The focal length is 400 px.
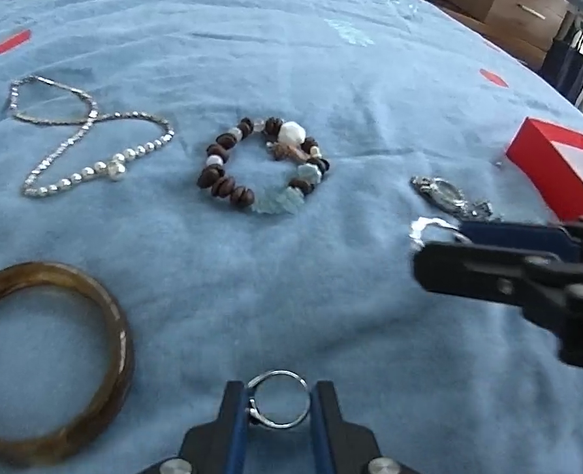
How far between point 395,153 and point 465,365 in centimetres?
13.5

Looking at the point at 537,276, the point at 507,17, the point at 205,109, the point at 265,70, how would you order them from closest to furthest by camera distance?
1. the point at 537,276
2. the point at 205,109
3. the point at 265,70
4. the point at 507,17

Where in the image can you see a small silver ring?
[254,409]

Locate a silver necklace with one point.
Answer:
(70,175)

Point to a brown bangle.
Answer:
(116, 345)

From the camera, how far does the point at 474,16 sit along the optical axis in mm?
1467

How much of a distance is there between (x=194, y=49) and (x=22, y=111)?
0.14 metres

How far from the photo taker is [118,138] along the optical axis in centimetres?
19.2

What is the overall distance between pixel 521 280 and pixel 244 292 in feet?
0.32

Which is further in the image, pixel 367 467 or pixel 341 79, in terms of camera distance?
pixel 341 79

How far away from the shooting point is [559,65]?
1339 millimetres

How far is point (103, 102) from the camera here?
0.21 meters

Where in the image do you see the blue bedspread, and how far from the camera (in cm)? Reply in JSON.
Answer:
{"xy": [286, 64], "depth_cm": 28.8}

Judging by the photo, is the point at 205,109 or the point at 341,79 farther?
the point at 341,79

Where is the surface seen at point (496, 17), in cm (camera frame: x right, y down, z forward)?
(89.0, -99.0, 140.2)

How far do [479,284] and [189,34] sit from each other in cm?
29.9

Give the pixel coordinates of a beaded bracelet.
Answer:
(220, 185)

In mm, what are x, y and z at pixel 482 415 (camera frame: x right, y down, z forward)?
(75, 67, 132)

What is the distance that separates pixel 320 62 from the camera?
0.31m

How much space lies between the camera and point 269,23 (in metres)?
0.37

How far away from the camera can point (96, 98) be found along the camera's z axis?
0.704 ft

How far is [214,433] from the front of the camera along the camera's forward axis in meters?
0.09
